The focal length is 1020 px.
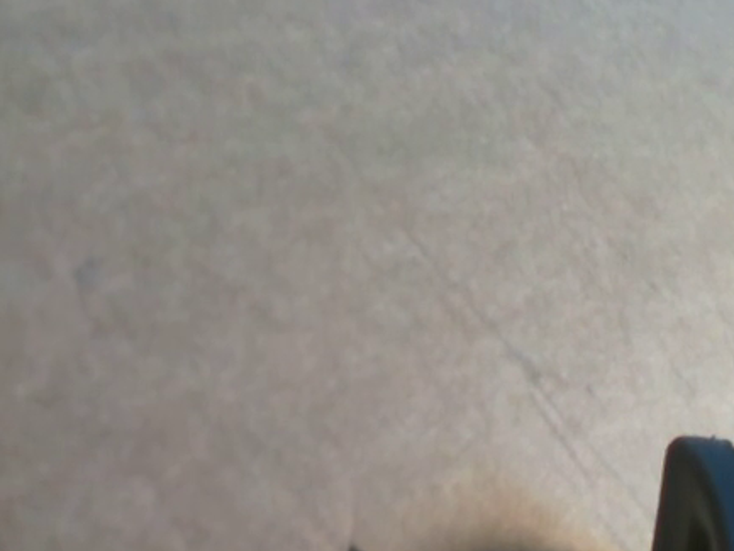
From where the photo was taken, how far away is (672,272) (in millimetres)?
175

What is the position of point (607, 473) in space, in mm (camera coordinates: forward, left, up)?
(134, -31, -26)

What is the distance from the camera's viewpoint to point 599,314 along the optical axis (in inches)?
6.11

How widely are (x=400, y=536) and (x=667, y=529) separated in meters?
0.029

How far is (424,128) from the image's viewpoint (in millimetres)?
159

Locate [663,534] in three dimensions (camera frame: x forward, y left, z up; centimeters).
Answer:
(11.4, -3.3, -2.9)

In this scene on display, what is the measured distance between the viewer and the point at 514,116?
6.97 inches

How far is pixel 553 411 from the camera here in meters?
0.136

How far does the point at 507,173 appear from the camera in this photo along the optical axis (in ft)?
0.541

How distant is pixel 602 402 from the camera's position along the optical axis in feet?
0.468

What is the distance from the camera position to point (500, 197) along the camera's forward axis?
0.523 ft

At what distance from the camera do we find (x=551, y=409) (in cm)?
13.6

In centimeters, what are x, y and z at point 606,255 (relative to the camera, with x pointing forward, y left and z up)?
(16.6, -3.8, 0.3)
